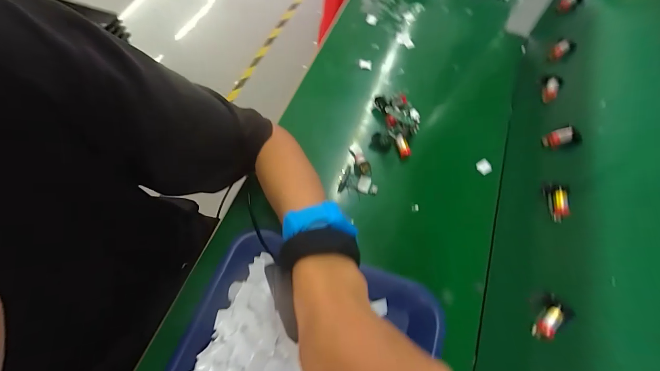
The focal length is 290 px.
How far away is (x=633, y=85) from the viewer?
180.0 cm

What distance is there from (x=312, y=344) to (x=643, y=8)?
89.81 inches

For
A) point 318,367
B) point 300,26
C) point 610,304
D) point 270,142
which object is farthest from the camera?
point 300,26

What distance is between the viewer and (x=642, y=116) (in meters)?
1.909

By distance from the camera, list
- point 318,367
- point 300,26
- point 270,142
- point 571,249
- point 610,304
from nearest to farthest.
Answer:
1. point 318,367
2. point 270,142
3. point 610,304
4. point 571,249
5. point 300,26

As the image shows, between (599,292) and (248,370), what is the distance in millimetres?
1190

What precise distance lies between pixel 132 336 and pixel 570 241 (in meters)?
1.314

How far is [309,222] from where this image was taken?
9.12 inches

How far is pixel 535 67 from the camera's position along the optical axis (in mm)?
519

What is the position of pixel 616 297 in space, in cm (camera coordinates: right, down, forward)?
(90.5, 35.5, 93.2)

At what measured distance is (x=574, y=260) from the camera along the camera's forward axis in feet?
3.410

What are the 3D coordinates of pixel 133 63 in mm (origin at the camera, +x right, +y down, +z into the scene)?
(-136, -85, 204)

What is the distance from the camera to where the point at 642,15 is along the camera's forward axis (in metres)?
1.509

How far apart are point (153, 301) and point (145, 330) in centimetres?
3.7

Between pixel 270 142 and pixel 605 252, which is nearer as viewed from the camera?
pixel 270 142

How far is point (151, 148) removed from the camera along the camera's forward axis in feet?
1.034

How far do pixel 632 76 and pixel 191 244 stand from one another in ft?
8.051

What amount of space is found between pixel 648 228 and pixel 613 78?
1.212 meters

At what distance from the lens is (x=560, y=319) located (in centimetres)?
33.8

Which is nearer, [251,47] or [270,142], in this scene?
[270,142]

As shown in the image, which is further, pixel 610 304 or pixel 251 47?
pixel 251 47

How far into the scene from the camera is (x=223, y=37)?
57.91 inches

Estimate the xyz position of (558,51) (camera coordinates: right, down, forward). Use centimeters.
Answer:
(41.4, -24.3, 53.4)
